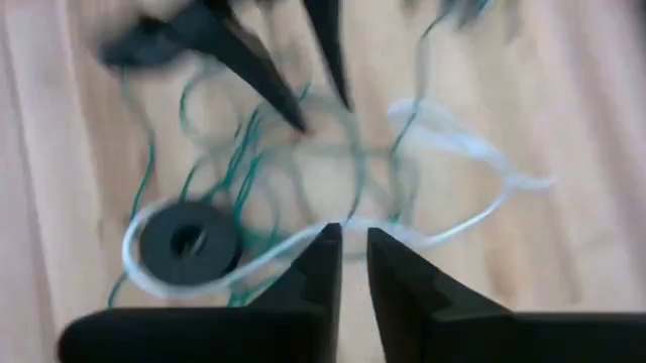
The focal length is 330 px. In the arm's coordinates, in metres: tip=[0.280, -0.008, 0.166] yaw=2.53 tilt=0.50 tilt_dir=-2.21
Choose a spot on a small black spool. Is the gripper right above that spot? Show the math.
Small black spool: at (189, 240)
Where the gripper would land: (334, 232)
Error right in the image ≈ -0.107 m
Error up in the image ≈ -0.006 m
Image right, in the arm's axes = (cos(yaw), sin(yaw)) = (cos(2.53), sin(2.53)) = (-0.819, 0.574)
Image up, in the arm's axes = (-sin(yaw), cos(yaw)) = (-0.574, -0.819)
Move = error right · image right + error up · image up = -0.107 · (-0.819, 0.574) + (-0.006) · (-0.574, -0.819) = (0.091, -0.057) m
Target = tip + move = (0.280, -0.008) + (0.091, -0.057) = (0.371, -0.065) m
Distance to move = √(0.091² + (-0.057)²) = 0.107 m
Lined up (within 0.02 m)? 0.107 ≥ 0.02, so no
